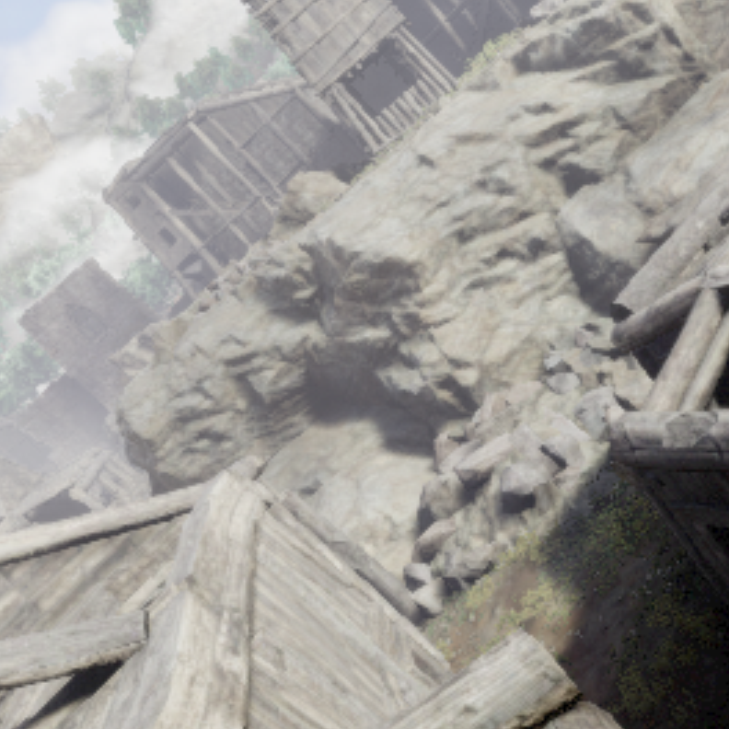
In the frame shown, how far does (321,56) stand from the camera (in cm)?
2805

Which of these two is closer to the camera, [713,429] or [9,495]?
[713,429]

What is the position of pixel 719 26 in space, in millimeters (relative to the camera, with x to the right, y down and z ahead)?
(9511, -9087, 21906)

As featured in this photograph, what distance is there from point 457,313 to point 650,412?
11.2 metres

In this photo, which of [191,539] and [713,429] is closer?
[713,429]

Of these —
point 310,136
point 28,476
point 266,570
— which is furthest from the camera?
point 310,136

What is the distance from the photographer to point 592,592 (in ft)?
43.7

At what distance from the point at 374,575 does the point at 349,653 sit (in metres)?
5.03

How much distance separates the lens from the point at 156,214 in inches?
2080

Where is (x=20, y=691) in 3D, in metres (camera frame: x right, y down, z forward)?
(-3.83, 3.65, 11.14)

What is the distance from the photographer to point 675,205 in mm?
17735

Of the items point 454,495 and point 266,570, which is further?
point 454,495

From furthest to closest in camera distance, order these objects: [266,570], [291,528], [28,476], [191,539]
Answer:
[28,476] → [291,528] → [266,570] → [191,539]

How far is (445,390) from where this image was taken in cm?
1952

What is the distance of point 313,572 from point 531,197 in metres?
11.0

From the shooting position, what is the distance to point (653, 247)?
18.1 metres

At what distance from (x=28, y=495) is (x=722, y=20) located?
32.9 meters

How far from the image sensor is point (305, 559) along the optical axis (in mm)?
13278

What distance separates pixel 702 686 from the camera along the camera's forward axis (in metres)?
10.2

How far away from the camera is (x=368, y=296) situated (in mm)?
20669

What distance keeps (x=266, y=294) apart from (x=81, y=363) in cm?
4134

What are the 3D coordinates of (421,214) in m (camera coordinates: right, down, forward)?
(1.39, -3.63, 20.72)

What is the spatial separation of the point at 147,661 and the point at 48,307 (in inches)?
2235
